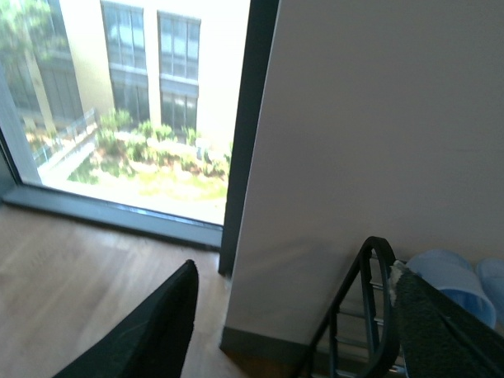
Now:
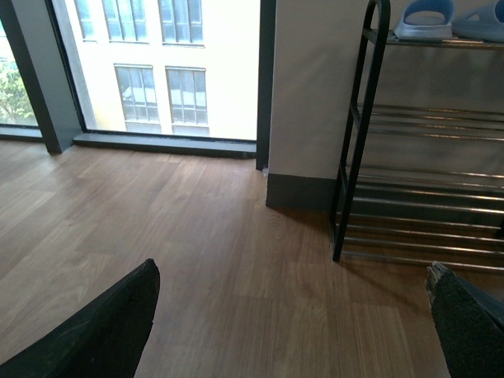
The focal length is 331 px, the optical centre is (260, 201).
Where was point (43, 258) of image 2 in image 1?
out of view
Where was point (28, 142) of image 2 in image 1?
out of view
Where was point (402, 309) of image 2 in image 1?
hidden
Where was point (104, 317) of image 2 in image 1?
on the gripper
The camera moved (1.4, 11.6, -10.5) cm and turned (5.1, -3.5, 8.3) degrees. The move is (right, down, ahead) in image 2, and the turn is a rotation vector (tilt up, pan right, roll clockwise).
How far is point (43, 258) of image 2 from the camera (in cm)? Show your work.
Same point in image 1: out of view, so can't triangulate
Depth ~ 81.2 cm
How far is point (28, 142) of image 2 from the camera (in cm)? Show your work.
Same point in image 1: out of view, so can't triangulate
Depth ~ 146.1 cm
